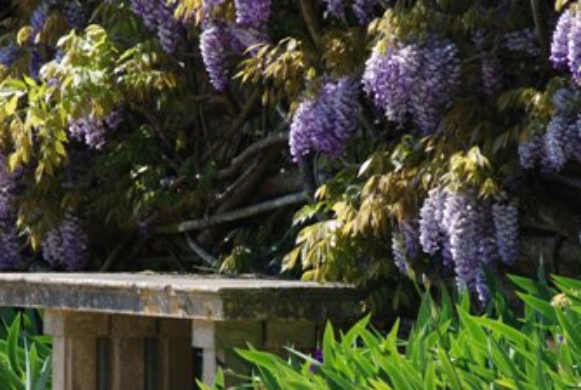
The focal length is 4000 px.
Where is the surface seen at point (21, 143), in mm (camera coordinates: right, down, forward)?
(-1112, -212, 16539)

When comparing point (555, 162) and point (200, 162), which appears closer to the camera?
point (555, 162)

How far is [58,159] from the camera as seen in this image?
658 inches

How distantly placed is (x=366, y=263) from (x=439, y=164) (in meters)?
0.71

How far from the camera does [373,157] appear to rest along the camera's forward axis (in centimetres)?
1491

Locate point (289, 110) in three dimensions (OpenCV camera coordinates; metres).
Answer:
(0.00, -0.34, 16.17)

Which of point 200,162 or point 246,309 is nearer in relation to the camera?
point 246,309

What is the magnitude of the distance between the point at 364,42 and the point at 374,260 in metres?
0.88

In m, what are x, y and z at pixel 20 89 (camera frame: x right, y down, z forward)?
(-1.14, -0.44, 16.90)

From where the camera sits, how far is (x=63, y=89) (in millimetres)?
16512

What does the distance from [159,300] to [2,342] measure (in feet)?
6.62

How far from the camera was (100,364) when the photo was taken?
51.1 ft

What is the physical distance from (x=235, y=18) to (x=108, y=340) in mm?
1344

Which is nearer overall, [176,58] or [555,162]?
[555,162]

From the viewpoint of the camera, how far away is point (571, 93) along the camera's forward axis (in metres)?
13.9

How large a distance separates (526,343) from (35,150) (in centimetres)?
483

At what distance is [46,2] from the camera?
17.8 meters

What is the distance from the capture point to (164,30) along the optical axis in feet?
53.9

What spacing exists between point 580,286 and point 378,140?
266cm

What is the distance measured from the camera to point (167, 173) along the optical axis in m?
17.4

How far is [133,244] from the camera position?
1803 cm
